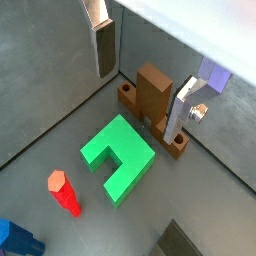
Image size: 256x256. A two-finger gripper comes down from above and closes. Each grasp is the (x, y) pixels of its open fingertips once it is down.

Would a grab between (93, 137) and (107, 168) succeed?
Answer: Yes

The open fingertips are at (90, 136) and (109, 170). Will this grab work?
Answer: Yes

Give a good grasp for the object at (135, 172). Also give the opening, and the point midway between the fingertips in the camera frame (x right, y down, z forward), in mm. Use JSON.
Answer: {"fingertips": [[94, 132], [109, 171]], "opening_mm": 77, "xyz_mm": [-47, 33, 318]}

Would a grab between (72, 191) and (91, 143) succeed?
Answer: No

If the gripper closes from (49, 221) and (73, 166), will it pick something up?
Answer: Yes

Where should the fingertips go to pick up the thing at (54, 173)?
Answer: [[50, 208], [77, 177]]

